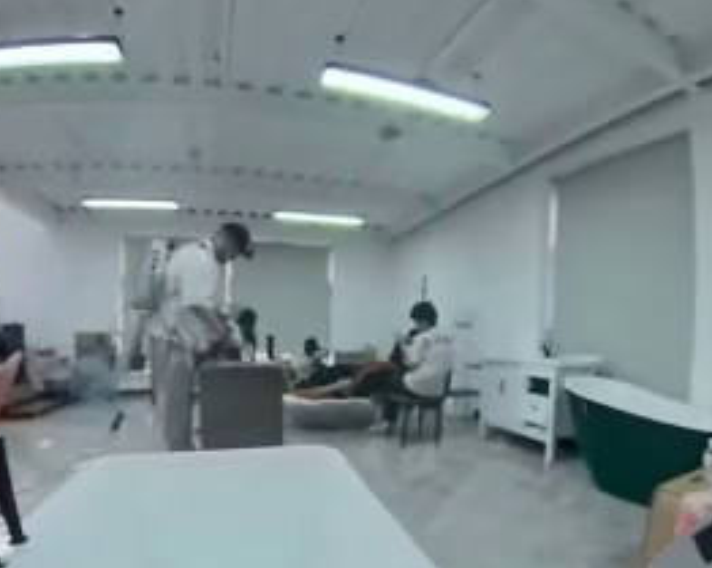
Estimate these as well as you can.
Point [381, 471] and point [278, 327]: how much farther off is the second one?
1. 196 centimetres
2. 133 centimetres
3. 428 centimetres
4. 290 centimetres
4.

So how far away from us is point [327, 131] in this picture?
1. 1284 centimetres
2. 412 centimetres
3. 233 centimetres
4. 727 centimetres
2.

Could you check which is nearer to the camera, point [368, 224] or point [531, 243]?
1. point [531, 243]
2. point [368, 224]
1.

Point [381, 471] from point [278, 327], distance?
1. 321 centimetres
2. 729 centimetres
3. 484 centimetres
1.

